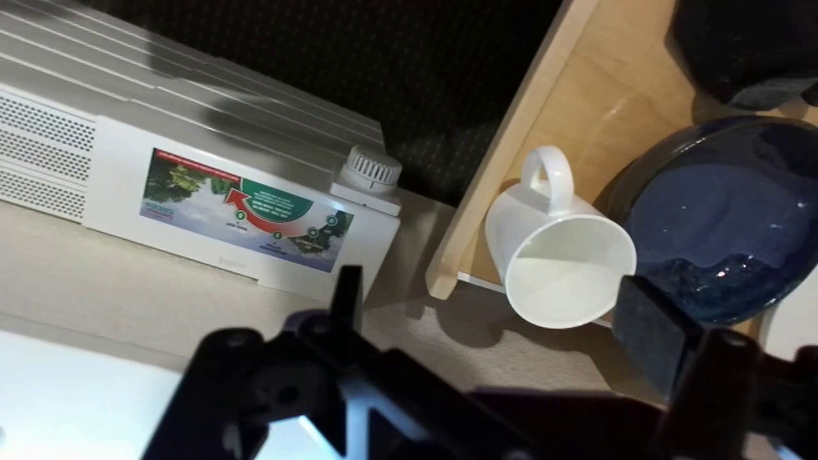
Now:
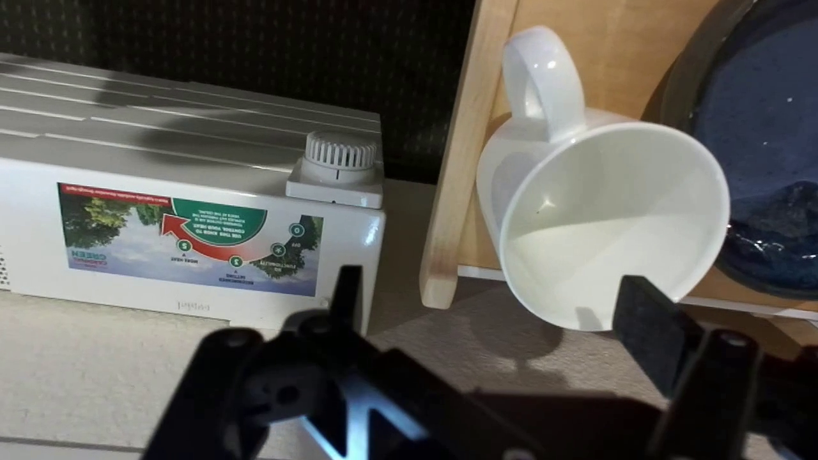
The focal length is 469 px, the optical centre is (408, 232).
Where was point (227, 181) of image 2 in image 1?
[284, 172]
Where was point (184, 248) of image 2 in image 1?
[239, 217]
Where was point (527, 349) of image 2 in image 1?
[476, 341]
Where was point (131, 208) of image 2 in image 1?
[207, 179]
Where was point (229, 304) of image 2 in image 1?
[261, 267]
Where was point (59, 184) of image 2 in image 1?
[154, 149]
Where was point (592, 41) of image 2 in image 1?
[577, 146]
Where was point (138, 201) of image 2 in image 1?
[215, 175]
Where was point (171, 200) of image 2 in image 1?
[241, 179]
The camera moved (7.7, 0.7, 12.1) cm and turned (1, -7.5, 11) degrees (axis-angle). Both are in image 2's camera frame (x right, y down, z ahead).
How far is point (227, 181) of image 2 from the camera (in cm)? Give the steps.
Same point in image 1: (284, 172)
Lens distortion: small
Without the rotation = (284, 172) rotated by (-1, 7.5, -11) degrees = (340, 200)
Disparity in x = 340 - 227 = 113 px
Pixels from centre = 340 - 408 = -68 px
Depth = (focal length * move right - pixels from centre * move ahead) / disparity = (469 * 7.7 - (-68) * 12.1) / 113 = (3611.3 - (-822.8)) / 113 = 4434.1 / 113 = 39.2 cm
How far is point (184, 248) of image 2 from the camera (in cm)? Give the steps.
Same point in image 1: (239, 217)
Lens distortion: small
Without the rotation = (239, 217) rotated by (-1, 7.5, -11) degrees = (306, 251)
Disparity in x = 306 - 184 = 122 px
Pixels from centre = 306 - 408 = -102 px
Depth = (focal length * move right - pixels from centre * move ahead) / disparity = (469 * 7.7 - (-102) * 12.1) / 122 = (3611.3 - (-1234.2)) / 122 = 4845.5 / 122 = 39.7 cm
